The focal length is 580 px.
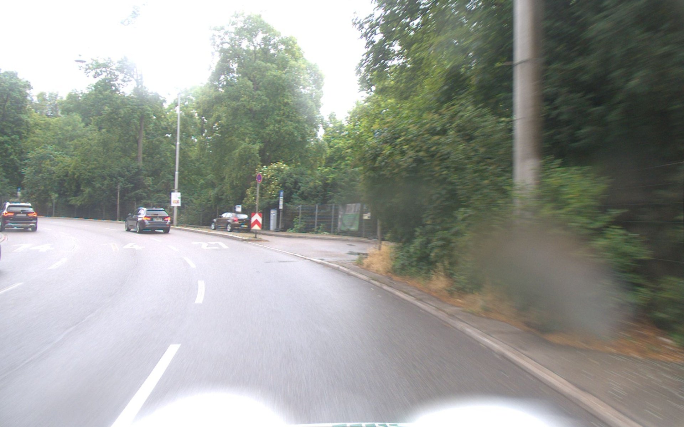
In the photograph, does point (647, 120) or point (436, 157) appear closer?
point (647, 120)

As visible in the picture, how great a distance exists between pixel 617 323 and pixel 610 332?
0.24m

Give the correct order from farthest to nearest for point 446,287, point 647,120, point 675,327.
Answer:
point 446,287
point 647,120
point 675,327

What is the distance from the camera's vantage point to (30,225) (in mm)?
32760

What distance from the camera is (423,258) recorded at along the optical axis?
12.4 meters

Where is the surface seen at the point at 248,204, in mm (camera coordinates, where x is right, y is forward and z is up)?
(-8234, 47640, 468)

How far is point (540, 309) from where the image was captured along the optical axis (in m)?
6.97

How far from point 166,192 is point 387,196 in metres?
53.1

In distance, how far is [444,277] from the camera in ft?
35.5

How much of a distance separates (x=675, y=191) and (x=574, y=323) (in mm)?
1881

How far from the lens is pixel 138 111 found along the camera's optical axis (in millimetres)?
60843

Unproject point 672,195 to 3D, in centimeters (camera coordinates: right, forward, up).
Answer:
(404, 714, 18)

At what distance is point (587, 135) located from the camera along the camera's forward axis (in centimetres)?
806

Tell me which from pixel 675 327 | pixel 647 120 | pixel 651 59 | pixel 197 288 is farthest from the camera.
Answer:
pixel 197 288

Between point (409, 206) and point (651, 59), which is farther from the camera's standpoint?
point (409, 206)

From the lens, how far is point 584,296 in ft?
21.9

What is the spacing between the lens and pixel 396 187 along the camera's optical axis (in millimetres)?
12546

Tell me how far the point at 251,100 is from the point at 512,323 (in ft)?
166

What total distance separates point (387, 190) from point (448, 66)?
10.1 ft

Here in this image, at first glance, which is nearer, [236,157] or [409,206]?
[409,206]

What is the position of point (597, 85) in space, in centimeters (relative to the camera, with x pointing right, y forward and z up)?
(389, 894, 185)

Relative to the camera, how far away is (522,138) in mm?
7943

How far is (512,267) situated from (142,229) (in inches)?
1130
